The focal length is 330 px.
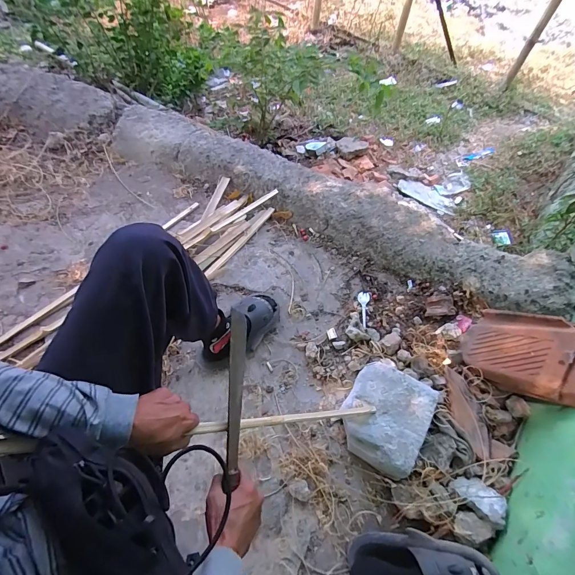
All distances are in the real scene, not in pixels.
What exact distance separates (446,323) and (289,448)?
0.61 metres

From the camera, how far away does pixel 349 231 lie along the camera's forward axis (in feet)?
3.98

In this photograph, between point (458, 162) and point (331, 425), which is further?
point (458, 162)

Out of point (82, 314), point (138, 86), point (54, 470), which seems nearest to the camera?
point (54, 470)

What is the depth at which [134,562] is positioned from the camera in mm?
322

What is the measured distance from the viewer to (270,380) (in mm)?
951

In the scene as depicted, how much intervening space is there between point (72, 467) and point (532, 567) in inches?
30.83

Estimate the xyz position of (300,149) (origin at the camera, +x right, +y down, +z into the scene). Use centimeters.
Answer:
(8.8, -90.9, 219.7)

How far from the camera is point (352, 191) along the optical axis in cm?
126.2

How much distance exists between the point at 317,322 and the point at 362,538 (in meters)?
0.56

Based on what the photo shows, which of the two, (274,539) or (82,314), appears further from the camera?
(274,539)

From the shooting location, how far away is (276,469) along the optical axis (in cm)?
83.0

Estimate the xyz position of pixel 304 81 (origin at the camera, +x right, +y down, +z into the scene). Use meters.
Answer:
(0.076, -0.930, 1.511)

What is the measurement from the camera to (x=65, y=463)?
0.34m

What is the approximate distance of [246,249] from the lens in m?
1.19

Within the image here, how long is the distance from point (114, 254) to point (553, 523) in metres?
0.90

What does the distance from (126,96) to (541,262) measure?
7.385ft

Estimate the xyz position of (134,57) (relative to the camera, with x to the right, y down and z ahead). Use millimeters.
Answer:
(-1008, -1511, 2199)

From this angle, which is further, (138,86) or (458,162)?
(458,162)

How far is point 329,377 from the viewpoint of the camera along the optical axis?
3.155 feet

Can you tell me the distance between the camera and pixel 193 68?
7.513 ft

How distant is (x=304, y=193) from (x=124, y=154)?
0.81 meters

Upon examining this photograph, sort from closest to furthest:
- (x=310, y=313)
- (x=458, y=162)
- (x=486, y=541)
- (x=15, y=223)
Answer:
(x=486, y=541)
(x=310, y=313)
(x=15, y=223)
(x=458, y=162)
